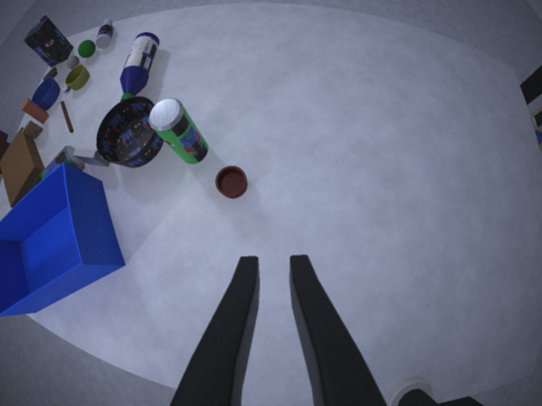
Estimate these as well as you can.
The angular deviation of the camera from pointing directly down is 13°.
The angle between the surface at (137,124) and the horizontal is 0°.
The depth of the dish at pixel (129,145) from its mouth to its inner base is 0.06 meters.
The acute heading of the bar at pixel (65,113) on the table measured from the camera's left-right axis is 50°.
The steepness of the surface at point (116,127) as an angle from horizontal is 78°.
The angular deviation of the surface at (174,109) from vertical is 88°.
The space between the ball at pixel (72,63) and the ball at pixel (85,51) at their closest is 0.01 meters.
